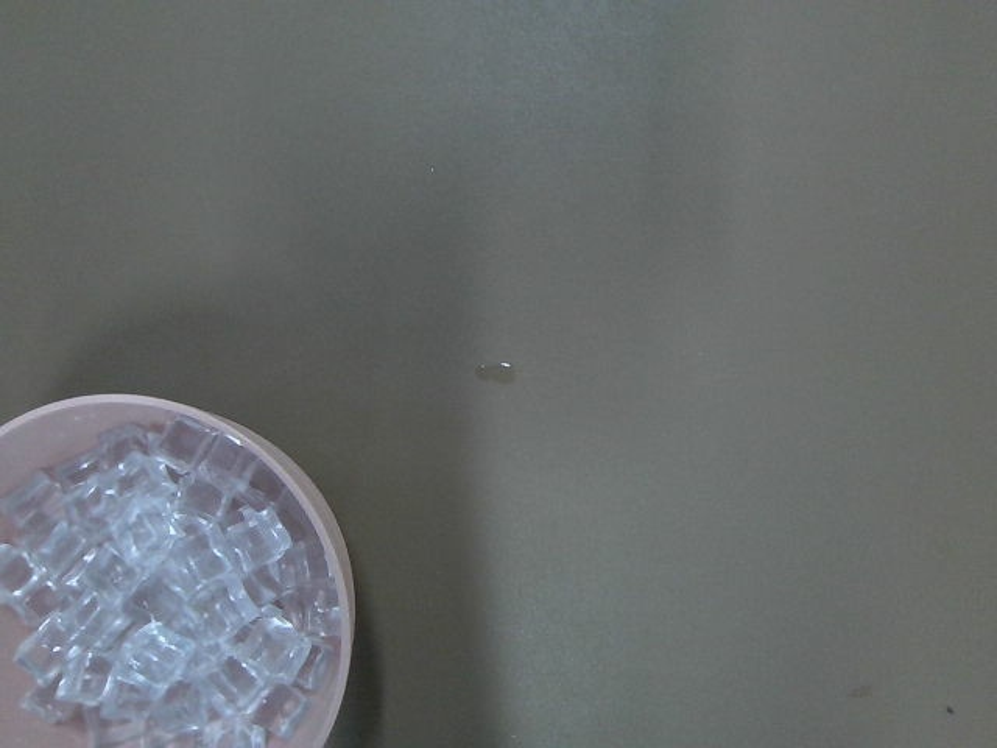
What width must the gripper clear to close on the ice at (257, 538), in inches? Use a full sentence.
The ice at (257, 538) is approximately 1.0 inches in width.
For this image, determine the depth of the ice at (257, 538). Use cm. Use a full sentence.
The range from the camera to the ice at (257, 538) is 34.2 centimetres.
